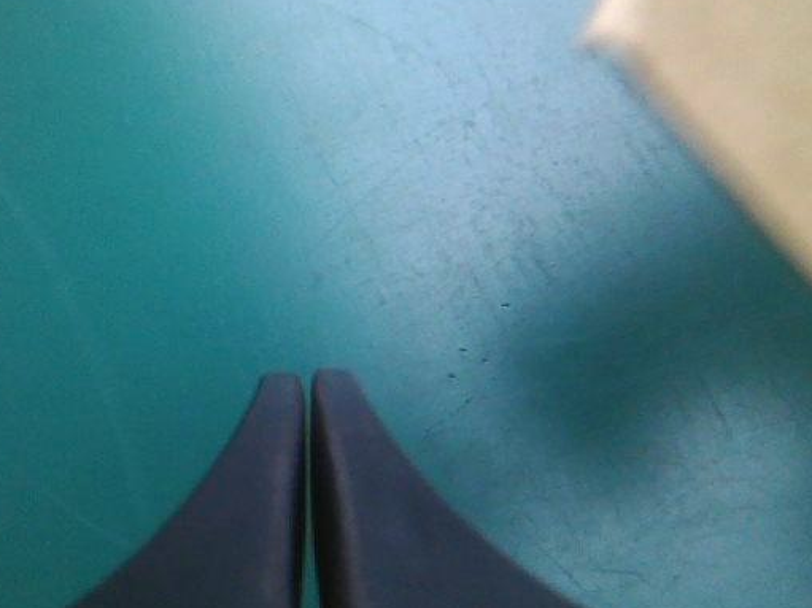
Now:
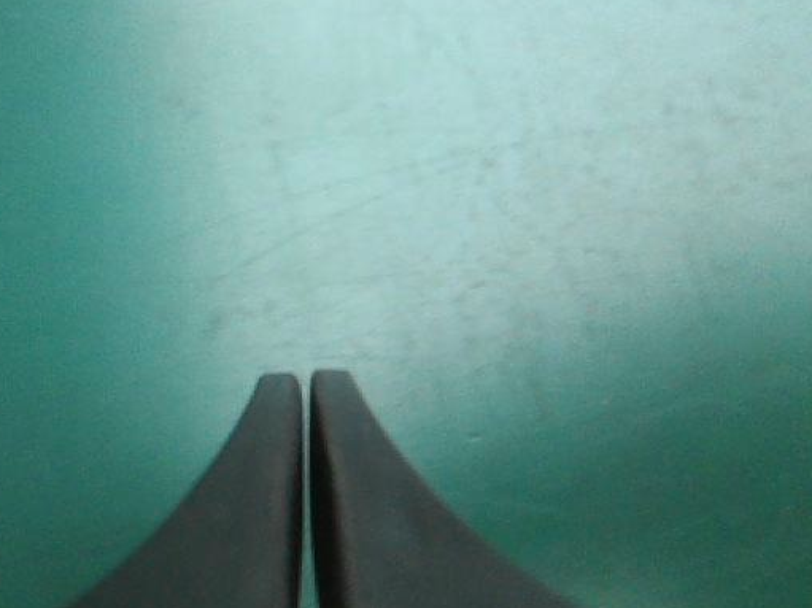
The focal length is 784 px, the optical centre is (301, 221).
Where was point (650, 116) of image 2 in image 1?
[577, 54]
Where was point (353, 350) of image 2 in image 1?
[411, 272]
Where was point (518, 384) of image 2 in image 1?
[526, 266]
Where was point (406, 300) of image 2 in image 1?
[436, 232]
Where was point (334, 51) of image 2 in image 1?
[341, 78]
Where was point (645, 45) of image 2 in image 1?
[561, 3]
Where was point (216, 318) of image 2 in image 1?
[314, 279]
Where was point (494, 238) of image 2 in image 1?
[486, 173]
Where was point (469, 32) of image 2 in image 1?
[431, 34]
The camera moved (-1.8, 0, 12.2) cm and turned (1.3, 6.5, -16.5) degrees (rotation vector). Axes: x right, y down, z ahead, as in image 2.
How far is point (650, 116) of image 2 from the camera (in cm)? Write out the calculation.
Match in image 1: (577, 54)
Lens distortion: small
Corrected for the turn = (577, 54) rotated by (-1.3, -6.5, 16.5) degrees = (513, 147)
Shift in x = 513 - 650 = -137 px
Pixels from centre = 513 - 301 = 212 px
Depth = (focal length * move right - pixels from centre * move ahead) / shift = (784 * (-1.8) - 212 * 12.2) / (-137) = (-1411.2 - 2586.4) / (-137) = -3997.6 / (-137) = 29.2 cm
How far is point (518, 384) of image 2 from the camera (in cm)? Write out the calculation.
Match in image 1: (526, 266)
Lens distortion: small
Corrected for the turn = (526, 266) rotated by (-1.3, -6.5, 16.5) degrees = (410, 331)
Shift in x = 410 - 518 = -108 px
Pixels from centre = 410 - 301 = 109 px
Depth = (focal length * move right - pixels from centre * move ahead) / shift = (784 * (-1.8) - 109 * 12.2) / (-108) = (-1411.2 - 1329.8) / (-108) = -2741 / (-108) = 25.4 cm
